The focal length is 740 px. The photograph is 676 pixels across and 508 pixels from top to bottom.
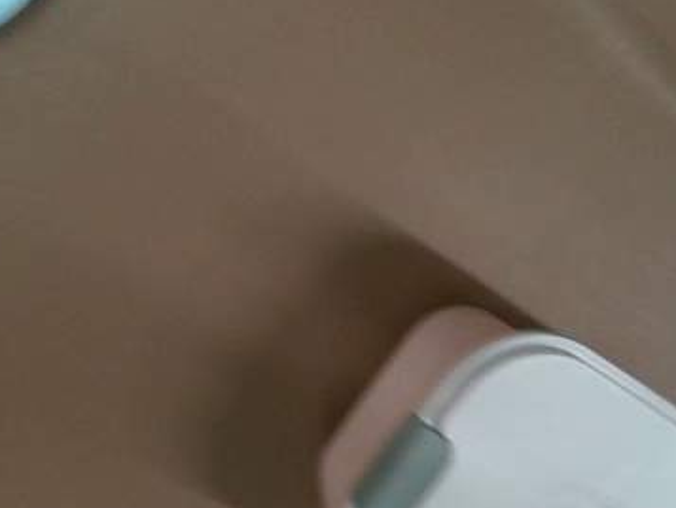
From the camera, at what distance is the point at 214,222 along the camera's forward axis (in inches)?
20.36

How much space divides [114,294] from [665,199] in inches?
16.67

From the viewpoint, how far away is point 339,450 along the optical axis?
1.758ft

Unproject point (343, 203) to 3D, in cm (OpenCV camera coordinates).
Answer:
(0.4, -3.5, 53.0)

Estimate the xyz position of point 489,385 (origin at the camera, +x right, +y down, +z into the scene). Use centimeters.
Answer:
(8.6, 7.5, 41.2)

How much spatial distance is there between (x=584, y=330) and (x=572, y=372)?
0.606ft

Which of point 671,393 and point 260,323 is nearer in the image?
point 260,323

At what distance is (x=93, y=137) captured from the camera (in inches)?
19.26

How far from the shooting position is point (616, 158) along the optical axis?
0.560 meters

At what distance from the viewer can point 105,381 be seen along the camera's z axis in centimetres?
53.0

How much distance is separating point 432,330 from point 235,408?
0.531ft

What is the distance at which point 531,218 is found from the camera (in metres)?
0.559

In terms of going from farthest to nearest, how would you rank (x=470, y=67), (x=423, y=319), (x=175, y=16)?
(x=423, y=319), (x=470, y=67), (x=175, y=16)

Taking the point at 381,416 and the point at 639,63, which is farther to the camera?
the point at 639,63

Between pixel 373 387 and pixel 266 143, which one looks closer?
pixel 266 143

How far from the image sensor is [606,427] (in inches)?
17.02

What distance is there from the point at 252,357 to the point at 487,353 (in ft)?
0.656

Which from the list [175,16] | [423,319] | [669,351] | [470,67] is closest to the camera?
[175,16]

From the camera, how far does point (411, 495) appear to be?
418 millimetres

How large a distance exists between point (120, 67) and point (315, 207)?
159 mm

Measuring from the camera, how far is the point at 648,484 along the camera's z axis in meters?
0.450

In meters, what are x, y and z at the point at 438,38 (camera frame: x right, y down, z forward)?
(0.069, -0.147, 0.515)

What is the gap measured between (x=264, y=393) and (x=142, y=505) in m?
0.131
